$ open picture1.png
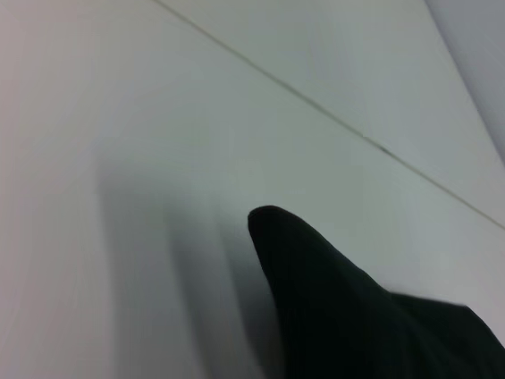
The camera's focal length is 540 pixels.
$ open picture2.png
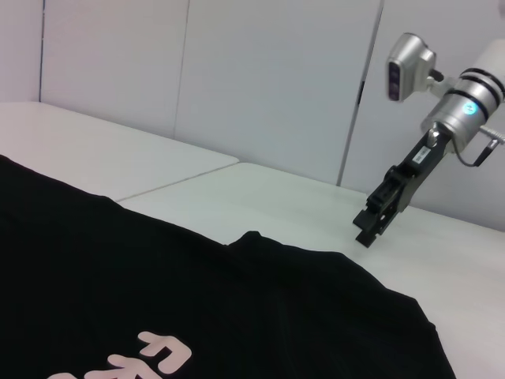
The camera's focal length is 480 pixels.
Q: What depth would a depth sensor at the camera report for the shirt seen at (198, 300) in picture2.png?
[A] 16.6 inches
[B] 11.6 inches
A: [A] 16.6 inches
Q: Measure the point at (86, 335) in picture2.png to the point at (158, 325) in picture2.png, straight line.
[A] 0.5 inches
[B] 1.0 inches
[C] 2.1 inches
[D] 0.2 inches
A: [C] 2.1 inches
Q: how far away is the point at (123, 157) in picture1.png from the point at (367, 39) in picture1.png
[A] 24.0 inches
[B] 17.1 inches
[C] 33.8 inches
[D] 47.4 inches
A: [B] 17.1 inches
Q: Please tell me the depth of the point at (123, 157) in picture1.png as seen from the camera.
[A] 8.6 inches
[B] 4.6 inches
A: [A] 8.6 inches
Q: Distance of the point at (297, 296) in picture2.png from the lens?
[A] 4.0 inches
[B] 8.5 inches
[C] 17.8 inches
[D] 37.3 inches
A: [C] 17.8 inches
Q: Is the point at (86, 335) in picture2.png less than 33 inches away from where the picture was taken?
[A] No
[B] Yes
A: [B] Yes
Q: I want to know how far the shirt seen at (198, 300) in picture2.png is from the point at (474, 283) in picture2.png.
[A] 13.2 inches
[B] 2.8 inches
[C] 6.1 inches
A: [A] 13.2 inches
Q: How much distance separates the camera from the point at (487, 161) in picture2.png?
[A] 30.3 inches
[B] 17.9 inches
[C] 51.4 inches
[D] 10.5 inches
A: [A] 30.3 inches
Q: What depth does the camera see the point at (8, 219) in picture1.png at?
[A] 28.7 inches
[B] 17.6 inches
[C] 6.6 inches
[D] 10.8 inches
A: [C] 6.6 inches
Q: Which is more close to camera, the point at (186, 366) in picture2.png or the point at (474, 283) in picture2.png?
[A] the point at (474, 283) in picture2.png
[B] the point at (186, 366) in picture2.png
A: [B] the point at (186, 366) in picture2.png
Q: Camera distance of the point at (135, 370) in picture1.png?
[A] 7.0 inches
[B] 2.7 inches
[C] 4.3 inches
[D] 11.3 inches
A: [A] 7.0 inches
